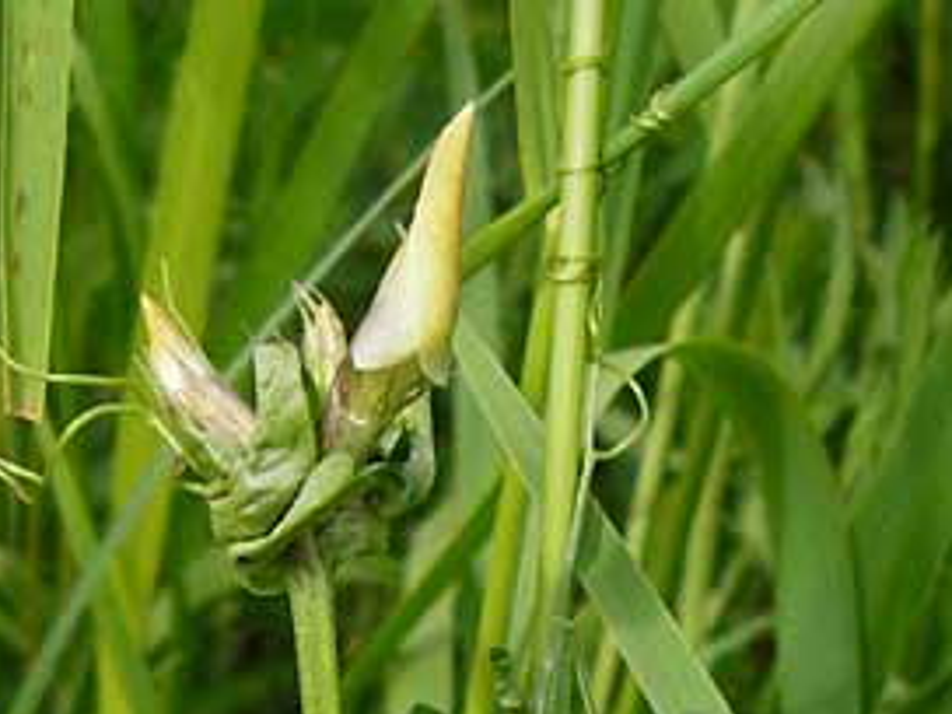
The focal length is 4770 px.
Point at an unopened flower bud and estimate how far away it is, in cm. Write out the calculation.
Location: (407, 306)
Endpoints: (355, 453), (470, 106)
Size in the image = sqrt((470 - 355)^2 + (453 - 106)^2) = 366 px
Actual size: about 2.1 cm
Distance = focal length * actual size / size in the image = 4770 * 2.1 / 366 = 27.4 cm
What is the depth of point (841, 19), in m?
0.376
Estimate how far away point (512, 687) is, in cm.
30.6
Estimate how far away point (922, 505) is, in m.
0.382
